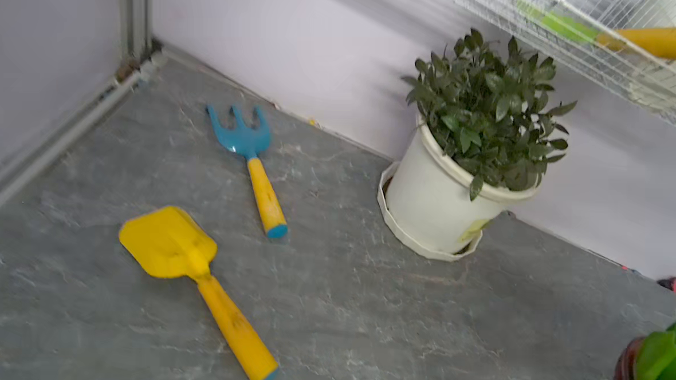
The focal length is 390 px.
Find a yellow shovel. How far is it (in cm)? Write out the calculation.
Pixel: (189, 258)
Endpoints: (142, 216), (278, 363)
Span in pixels = sqrt((278 - 142)**2 + (363 - 216)**2) = 200 px
Actual span ~ 18.9 cm
Depth = focal length * actual span / span in pixels = 390 * 18.9 / 200 = 36.9 cm
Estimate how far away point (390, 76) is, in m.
0.56
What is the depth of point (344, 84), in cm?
57.5
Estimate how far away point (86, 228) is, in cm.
36.6
